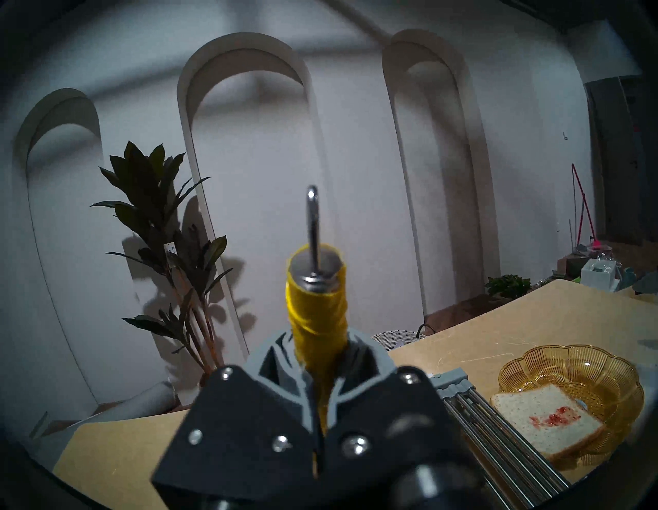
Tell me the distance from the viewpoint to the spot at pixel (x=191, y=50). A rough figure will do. From where the picture was taken, the spot at pixel (x=191, y=50) is about 1.2 metres away.
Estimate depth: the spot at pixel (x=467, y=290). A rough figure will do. The spot at pixel (x=467, y=290) lies at roughly 2.1 metres from the camera.
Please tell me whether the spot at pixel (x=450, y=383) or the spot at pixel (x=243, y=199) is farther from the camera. From the camera's viewpoint, the farther of the spot at pixel (x=450, y=383) and the spot at pixel (x=243, y=199) is the spot at pixel (x=243, y=199).
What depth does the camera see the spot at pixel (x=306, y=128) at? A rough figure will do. From the lens, the spot at pixel (x=306, y=128) is about 1.6 metres away.
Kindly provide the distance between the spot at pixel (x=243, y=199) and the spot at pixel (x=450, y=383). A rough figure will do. The distance separating the spot at pixel (x=243, y=199) and the spot at pixel (x=450, y=383) is roughly 1.6 metres.
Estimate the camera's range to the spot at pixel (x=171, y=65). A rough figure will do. Seen from the camera, the spot at pixel (x=171, y=65) lies at a depth of 1.2 metres.
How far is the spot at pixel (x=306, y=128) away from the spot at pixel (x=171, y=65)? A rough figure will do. The distance separating the spot at pixel (x=306, y=128) and the spot at pixel (x=171, y=65) is roughly 0.9 metres.
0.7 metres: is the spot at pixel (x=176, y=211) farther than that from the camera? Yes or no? yes
